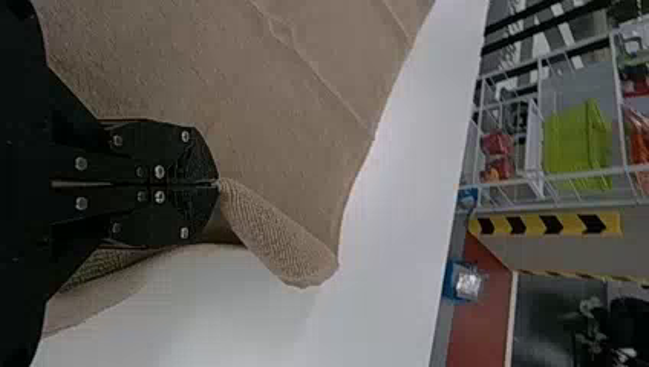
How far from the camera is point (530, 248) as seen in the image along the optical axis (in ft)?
7.33

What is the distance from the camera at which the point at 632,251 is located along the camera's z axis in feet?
6.15

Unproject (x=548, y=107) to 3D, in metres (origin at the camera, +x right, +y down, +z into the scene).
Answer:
(1.144, -0.388, 1.720)

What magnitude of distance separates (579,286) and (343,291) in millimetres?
4806

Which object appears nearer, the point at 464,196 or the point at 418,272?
the point at 418,272

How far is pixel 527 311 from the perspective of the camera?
2816mm

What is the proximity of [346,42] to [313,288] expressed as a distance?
29.4cm

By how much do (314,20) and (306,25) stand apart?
16 millimetres

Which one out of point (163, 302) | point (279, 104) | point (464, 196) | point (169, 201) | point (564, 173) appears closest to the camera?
point (169, 201)

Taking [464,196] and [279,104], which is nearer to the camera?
[279,104]

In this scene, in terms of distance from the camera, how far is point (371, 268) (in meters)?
0.40

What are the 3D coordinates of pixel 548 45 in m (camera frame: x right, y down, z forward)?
(3.121, -1.953, 4.686)

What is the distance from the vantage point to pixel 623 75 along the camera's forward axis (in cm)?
145.8

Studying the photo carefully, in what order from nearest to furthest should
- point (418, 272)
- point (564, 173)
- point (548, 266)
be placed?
point (418, 272) < point (564, 173) < point (548, 266)

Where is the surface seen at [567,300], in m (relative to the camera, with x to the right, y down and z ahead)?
(2.601, 1.298, 3.604)

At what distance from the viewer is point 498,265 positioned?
257.6cm

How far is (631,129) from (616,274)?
1442 millimetres

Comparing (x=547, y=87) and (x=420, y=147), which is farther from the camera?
(x=547, y=87)

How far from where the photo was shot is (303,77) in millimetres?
358

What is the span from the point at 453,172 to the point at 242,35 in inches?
15.80

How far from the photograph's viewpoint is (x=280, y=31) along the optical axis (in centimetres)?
34.3

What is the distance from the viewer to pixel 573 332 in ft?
11.80

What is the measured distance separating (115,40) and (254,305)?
234 millimetres
